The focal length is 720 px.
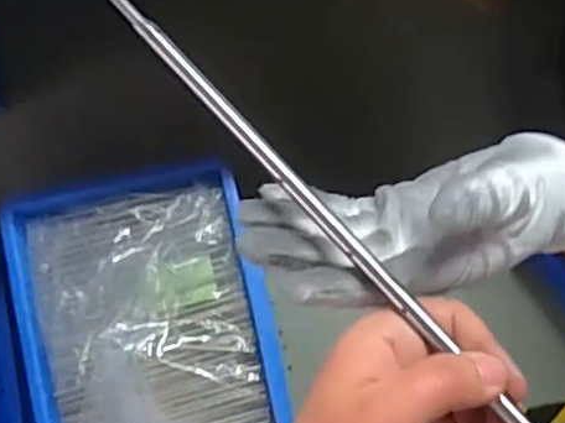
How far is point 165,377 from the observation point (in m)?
0.932

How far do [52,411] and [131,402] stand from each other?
0.369ft

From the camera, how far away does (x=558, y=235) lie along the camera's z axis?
31.1cm

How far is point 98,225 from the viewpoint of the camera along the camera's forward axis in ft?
3.185

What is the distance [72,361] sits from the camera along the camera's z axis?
918 millimetres

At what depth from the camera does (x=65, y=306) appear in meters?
0.966

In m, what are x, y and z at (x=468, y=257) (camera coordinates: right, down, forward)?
(0.078, 0.020, 0.287)

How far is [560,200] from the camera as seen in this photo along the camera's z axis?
0.996 ft

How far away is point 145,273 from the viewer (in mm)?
938

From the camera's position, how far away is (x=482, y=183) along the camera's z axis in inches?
10.33

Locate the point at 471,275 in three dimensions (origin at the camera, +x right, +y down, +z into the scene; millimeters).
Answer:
(79, 27, 286)

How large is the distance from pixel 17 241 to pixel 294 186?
77.9cm

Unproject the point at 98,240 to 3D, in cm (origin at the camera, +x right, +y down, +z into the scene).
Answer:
(-23.4, 4.2, 97.1)

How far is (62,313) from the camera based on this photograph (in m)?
0.965

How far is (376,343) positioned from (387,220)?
0.222 feet
